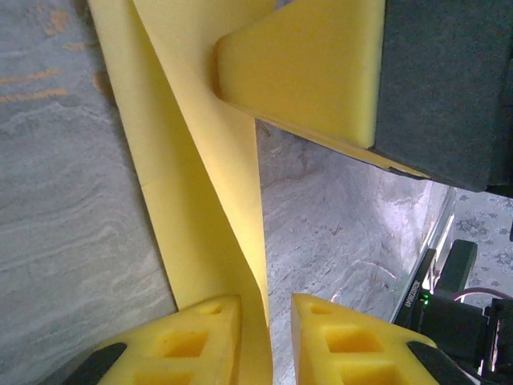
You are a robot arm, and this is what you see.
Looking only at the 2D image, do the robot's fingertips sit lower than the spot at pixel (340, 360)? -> no
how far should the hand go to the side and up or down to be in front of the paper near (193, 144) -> 1.8 centimetres left, 4.9 centimetres up
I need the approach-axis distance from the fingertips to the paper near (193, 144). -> 0.7 centimetres
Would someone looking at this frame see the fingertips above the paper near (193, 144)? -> no
